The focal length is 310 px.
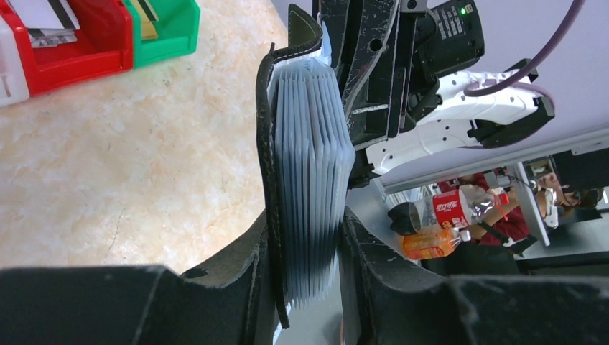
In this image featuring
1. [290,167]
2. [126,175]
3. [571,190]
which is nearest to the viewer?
[290,167]

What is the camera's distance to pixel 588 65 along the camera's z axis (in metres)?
0.678

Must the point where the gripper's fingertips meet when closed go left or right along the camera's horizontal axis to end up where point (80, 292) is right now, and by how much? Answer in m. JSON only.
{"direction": "left", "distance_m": 0.024}

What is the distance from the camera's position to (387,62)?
0.680 feet

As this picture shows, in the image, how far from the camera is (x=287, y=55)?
0.391 feet

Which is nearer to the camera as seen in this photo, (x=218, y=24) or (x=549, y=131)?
(x=218, y=24)

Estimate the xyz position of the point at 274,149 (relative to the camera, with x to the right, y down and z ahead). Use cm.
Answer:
(-1.1, -0.7, 9.6)

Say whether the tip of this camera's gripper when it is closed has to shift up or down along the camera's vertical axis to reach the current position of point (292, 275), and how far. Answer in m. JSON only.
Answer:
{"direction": "down", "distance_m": 0.020}

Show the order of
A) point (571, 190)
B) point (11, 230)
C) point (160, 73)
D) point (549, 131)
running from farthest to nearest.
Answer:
point (571, 190), point (549, 131), point (160, 73), point (11, 230)

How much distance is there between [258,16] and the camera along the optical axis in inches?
28.03

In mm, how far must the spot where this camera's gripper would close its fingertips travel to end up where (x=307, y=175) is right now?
54

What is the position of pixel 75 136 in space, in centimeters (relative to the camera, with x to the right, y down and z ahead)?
(-26.3, -4.0, 34.4)

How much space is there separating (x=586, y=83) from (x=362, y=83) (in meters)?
0.808

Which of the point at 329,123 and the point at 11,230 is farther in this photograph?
the point at 11,230

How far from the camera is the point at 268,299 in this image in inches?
3.77

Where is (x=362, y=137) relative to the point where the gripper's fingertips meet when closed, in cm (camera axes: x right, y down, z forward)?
(3.6, -4.3, 6.4)

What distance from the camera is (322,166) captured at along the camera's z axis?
98mm

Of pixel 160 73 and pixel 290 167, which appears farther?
pixel 160 73

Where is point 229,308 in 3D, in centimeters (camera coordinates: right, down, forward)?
(-1.3, 2.3, 5.2)

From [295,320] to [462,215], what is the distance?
1.853ft

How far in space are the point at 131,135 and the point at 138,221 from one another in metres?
0.110

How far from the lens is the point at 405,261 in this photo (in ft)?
0.271

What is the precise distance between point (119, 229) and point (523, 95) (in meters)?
0.535

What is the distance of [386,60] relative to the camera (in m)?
0.207

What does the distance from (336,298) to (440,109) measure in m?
0.459

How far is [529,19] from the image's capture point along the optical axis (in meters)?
0.660

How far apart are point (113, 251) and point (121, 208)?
0.163 feet
